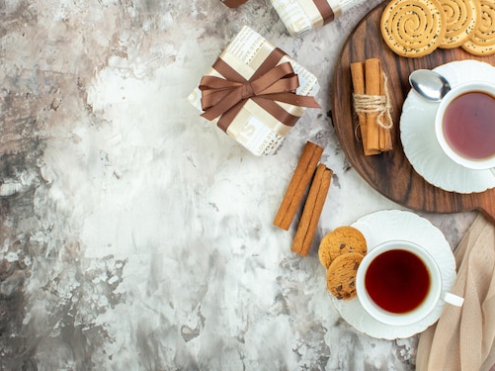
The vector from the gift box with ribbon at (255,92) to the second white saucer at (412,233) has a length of 24 cm.
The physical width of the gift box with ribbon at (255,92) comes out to 11 cm.
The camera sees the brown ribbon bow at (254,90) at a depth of 93 cm.
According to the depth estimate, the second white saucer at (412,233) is 97 cm from the camera.
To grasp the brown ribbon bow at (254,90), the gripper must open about 12 cm.
